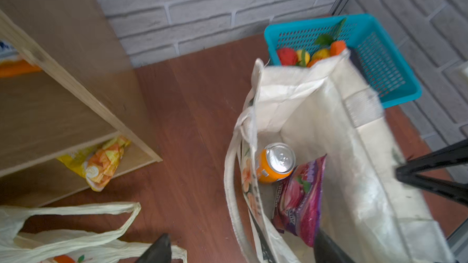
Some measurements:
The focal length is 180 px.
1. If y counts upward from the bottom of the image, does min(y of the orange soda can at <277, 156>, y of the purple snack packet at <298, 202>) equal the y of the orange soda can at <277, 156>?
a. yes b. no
b. no
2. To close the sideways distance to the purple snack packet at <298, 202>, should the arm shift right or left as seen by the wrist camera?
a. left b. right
b. right
